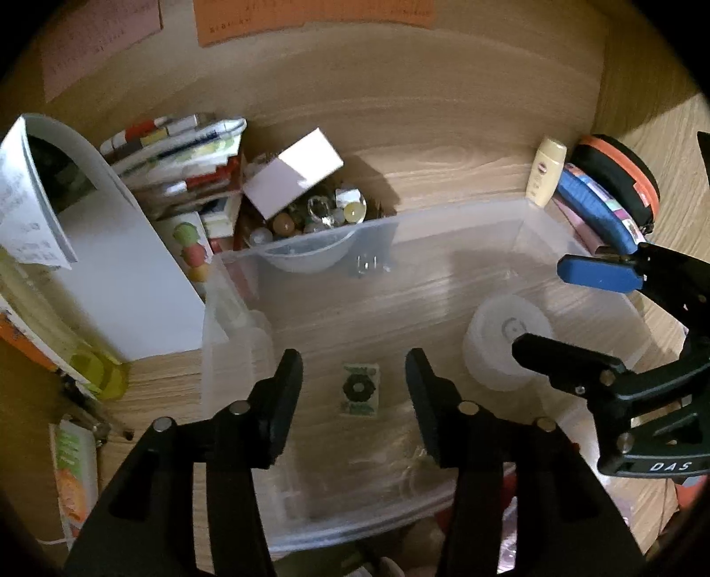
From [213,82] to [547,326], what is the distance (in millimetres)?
325

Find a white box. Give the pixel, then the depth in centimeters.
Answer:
[295,171], 17.9 centimeters

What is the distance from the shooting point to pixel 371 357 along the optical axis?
19.4 centimetres

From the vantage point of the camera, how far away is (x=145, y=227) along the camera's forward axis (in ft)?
0.37

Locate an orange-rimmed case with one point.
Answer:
(621, 169)

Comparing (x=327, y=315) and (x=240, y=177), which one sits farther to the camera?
(x=327, y=315)

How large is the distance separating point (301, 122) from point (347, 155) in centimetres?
5.9

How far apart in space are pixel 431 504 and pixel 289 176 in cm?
24.0

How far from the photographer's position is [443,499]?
0.411 ft

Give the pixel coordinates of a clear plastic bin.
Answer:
[444, 213]

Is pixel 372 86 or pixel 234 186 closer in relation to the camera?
pixel 234 186

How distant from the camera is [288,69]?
0.559ft

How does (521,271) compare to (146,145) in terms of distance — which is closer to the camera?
(146,145)

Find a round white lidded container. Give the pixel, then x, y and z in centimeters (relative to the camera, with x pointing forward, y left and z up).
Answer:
(506,340), at (15.5, -9.8, -3.4)

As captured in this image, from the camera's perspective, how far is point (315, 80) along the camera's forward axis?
0.606ft

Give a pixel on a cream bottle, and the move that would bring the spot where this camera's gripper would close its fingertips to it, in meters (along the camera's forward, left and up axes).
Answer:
(546, 171), offset (0.136, -0.249, 0.185)

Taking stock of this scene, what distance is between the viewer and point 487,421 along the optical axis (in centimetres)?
6.7

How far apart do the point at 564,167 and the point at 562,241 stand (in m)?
0.20

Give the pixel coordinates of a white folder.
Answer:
(120, 275)

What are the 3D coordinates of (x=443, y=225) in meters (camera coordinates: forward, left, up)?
(0.195, -0.067, 0.047)

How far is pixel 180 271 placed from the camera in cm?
14.5

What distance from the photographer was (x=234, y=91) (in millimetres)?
171

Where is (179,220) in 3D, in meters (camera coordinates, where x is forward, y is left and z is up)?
(0.140, 0.109, 0.041)
